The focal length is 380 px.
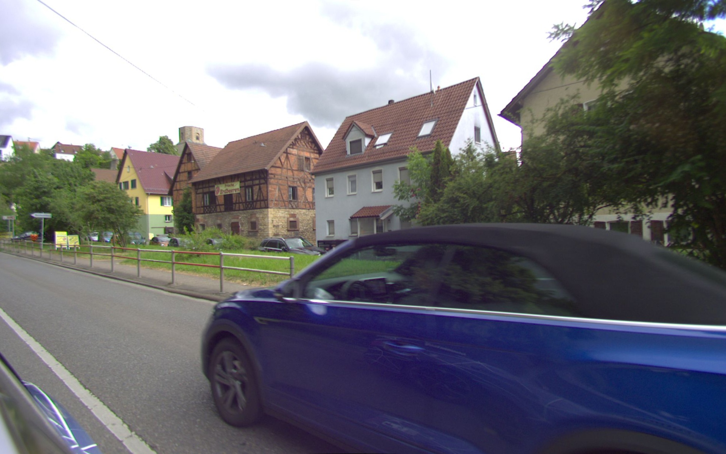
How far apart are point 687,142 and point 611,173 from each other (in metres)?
1.72

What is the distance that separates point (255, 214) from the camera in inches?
1303

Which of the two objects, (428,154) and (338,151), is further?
(338,151)

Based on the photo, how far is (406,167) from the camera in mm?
22205

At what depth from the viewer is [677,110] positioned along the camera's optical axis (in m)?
5.16

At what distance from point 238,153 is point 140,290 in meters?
30.5

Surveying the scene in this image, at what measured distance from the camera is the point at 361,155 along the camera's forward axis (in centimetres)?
2487

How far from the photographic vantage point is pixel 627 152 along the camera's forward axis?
5.59 m

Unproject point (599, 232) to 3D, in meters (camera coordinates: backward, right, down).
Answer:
(-1.60, 1.03, 0.03)

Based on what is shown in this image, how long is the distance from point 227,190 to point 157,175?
31935 mm

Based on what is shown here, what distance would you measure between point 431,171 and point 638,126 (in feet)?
44.6

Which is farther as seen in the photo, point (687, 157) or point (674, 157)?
point (674, 157)

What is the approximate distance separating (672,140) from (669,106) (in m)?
1.12

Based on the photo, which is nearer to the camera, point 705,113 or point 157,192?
point 705,113

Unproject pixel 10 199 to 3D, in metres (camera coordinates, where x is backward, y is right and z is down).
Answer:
(-70.81, -65.08, -4.77)

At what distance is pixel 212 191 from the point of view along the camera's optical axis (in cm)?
3715

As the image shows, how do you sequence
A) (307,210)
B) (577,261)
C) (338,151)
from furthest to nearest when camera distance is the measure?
(307,210) > (338,151) > (577,261)

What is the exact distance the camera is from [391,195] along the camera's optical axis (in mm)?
22933

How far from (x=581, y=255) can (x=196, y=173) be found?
45.8 m

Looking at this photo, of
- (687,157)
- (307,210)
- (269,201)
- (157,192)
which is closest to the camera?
(687,157)

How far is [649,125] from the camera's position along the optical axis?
4.98 metres

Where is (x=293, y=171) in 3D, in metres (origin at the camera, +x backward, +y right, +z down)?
(-34.59, -5.87, -4.82)

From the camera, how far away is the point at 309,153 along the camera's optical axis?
36.4 meters
